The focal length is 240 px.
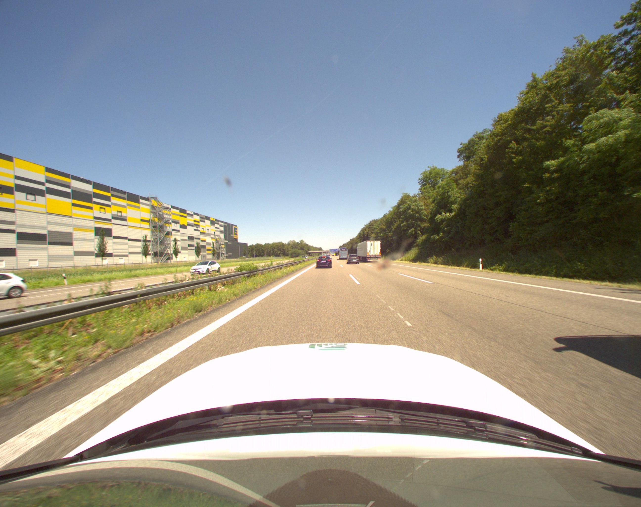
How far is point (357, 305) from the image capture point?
7338mm

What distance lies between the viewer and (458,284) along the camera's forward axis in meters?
11.7

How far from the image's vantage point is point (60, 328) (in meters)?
4.77

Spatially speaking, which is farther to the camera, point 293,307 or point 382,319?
point 293,307

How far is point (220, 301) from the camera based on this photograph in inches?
307

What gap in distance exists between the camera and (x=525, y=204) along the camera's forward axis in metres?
20.3

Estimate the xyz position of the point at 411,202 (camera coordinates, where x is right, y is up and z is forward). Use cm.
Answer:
(1818, 1021, 5030)

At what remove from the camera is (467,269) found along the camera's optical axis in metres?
21.4

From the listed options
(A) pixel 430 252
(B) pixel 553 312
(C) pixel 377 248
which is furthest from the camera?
(C) pixel 377 248

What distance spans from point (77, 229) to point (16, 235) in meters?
14.7

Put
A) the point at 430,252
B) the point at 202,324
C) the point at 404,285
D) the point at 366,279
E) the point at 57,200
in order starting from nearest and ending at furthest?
the point at 202,324 → the point at 404,285 → the point at 366,279 → the point at 430,252 → the point at 57,200

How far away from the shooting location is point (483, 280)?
12928 millimetres

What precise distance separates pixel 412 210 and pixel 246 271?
4303 centimetres

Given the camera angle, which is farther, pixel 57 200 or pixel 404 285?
pixel 57 200

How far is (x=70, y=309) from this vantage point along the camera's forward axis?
4.59 meters

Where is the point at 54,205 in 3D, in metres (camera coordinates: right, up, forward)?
(-76.65, 12.98, 68.00)

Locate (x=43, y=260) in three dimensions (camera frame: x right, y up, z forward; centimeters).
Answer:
(-7596, -212, 6463)

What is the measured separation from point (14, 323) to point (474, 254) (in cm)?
3310

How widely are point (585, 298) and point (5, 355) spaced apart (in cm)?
1364

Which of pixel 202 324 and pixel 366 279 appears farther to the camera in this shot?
pixel 366 279

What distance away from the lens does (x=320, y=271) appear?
23.0 metres

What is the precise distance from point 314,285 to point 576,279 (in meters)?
13.4

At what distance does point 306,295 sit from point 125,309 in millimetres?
5378
